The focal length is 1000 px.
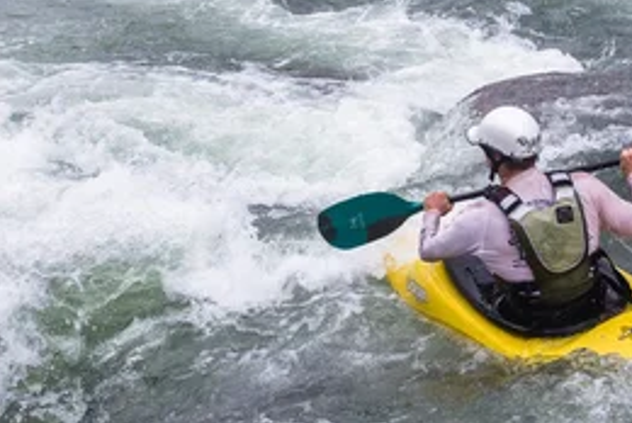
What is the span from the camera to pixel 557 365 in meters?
3.68

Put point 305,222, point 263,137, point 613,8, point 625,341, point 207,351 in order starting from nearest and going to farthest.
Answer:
point 625,341
point 207,351
point 305,222
point 263,137
point 613,8

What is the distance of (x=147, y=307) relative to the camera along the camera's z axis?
4650 millimetres

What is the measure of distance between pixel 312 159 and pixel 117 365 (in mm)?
2194

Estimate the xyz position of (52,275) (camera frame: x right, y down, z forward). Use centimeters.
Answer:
(-120, 28, 492)

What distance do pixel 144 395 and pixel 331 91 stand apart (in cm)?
369

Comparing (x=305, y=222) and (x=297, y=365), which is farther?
(x=305, y=222)

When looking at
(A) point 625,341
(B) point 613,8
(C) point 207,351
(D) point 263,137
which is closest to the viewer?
(A) point 625,341

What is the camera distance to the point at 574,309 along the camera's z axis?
3.72 meters

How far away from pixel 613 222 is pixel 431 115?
292 cm

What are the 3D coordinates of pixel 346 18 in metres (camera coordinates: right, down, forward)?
(0.28, -1.86, 9.60)

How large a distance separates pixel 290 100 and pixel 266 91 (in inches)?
13.5

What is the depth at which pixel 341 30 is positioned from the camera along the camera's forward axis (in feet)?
30.0

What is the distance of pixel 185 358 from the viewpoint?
14.0ft

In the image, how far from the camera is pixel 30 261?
5.04 meters

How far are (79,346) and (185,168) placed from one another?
1835mm

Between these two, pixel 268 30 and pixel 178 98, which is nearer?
pixel 178 98

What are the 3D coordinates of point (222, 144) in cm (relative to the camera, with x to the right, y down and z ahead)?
(-58, -42, 643)

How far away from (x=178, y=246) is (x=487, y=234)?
6.29 ft

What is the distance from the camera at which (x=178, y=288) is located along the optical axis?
4771 millimetres

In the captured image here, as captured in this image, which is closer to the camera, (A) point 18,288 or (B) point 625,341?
(B) point 625,341

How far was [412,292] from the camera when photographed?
4.28 metres

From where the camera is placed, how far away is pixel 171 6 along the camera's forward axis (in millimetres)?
10525
